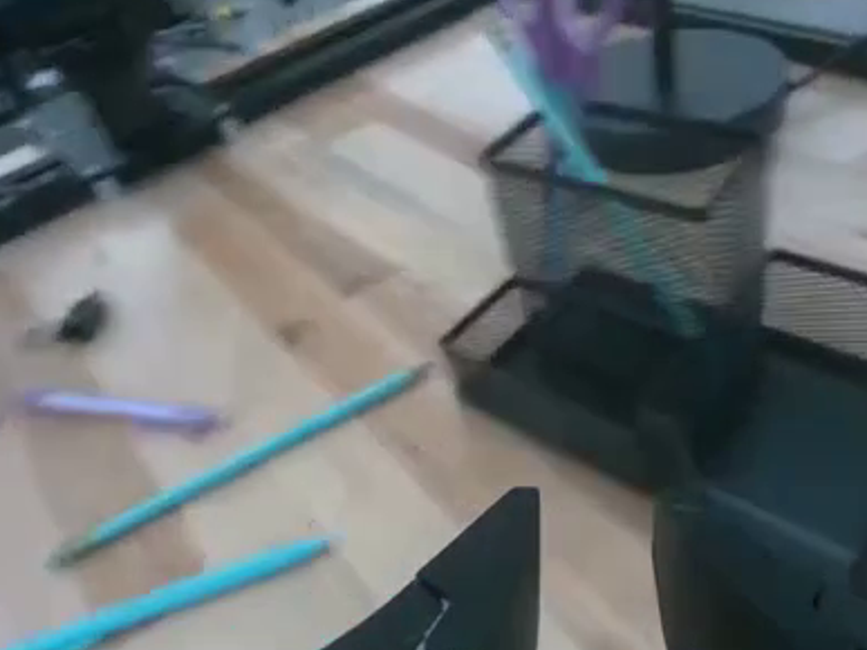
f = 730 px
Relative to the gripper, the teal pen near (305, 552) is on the left.
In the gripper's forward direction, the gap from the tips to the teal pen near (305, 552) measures 6.0 inches.
